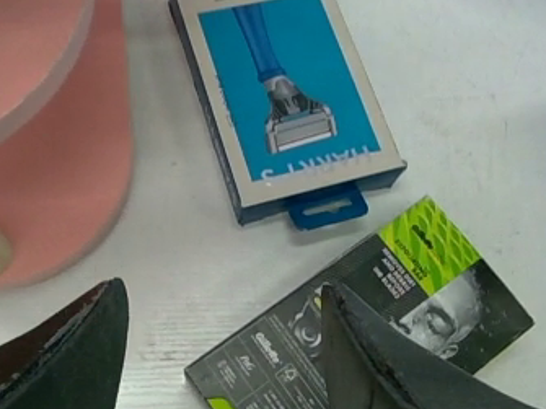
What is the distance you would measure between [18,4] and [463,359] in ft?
0.94

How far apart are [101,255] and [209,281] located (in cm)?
7.2

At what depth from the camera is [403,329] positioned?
362 millimetres

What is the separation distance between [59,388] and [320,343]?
269 millimetres

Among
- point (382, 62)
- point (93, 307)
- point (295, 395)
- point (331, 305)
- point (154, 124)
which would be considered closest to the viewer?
point (93, 307)

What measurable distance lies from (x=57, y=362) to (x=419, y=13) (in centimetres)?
47.6

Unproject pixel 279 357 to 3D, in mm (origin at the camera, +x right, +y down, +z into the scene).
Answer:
(3, 84, 348)

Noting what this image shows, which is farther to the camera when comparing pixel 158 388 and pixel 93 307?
pixel 158 388

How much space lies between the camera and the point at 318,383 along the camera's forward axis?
1.133ft

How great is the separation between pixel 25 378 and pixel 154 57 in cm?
41.1

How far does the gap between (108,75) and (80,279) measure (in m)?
0.14

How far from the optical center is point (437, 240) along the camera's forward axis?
38.4cm

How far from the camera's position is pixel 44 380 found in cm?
8.9

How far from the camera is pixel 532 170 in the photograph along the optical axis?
47.2cm

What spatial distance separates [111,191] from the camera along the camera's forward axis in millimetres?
401

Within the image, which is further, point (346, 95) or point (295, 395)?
point (346, 95)

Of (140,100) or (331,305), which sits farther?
(140,100)

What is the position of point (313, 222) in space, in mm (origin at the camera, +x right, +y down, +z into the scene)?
(26, 12, 413)

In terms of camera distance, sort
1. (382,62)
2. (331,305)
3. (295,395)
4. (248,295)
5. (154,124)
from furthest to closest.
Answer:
(382,62) > (154,124) > (248,295) > (295,395) > (331,305)

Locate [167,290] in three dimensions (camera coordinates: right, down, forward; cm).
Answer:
(-6.9, 5.6, 41.0)

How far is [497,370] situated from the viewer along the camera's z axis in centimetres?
41.6

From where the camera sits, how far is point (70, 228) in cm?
38.9

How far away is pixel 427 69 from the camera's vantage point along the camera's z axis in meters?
0.49
